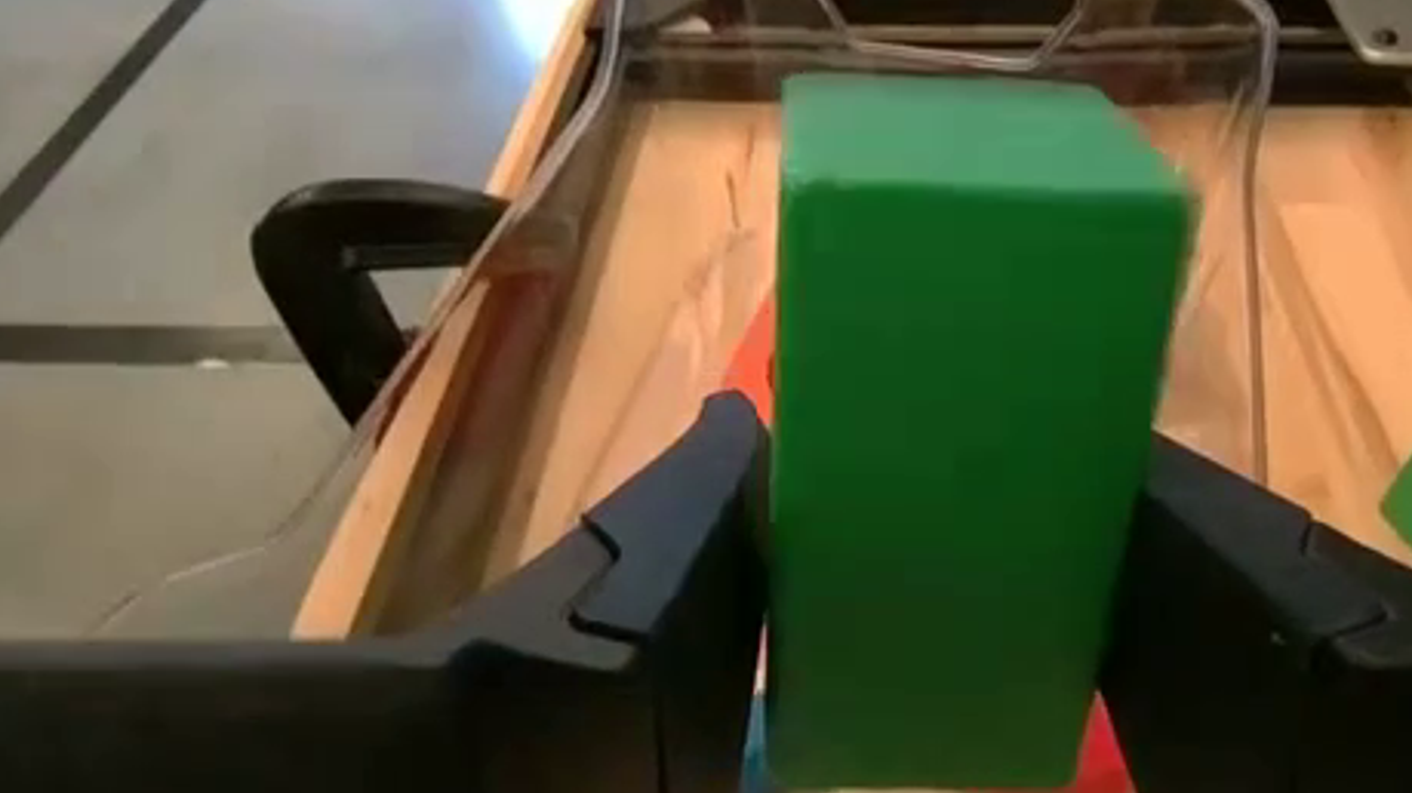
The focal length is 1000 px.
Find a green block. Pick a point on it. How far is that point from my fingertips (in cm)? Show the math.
Where the fingertips would meet: pixel (908, 448), depth ≈ 11.0 cm
Green block: pixel (976, 404), depth ≈ 7.6 cm
Forward = object depth - fingertip depth = 7.6 - 11.0 = -3.4 cm
Right of the fingertips ≈ 0.2 cm
Down from the fingertips ≈ -0.9 cm
Distance = √(forward² + right² + down²) = √((-3.4)² + 0.2² + (-0.9)²) = 3.5 cm
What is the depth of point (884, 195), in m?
0.07
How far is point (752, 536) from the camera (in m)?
0.09
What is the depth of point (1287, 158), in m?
0.36
